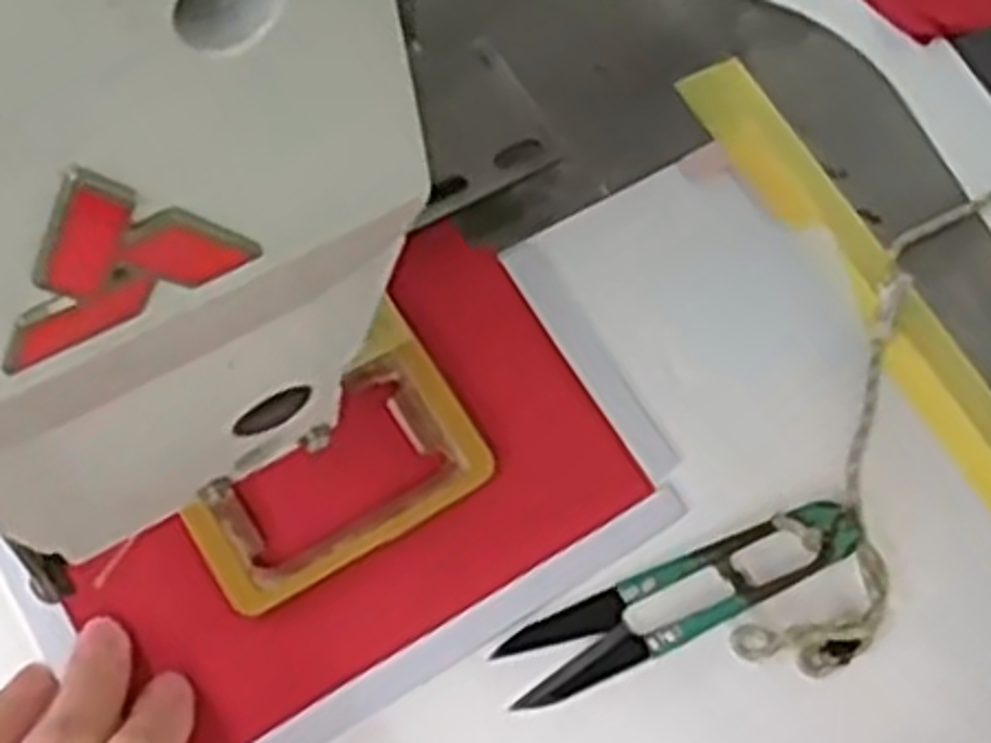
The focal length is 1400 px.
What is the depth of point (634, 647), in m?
0.381
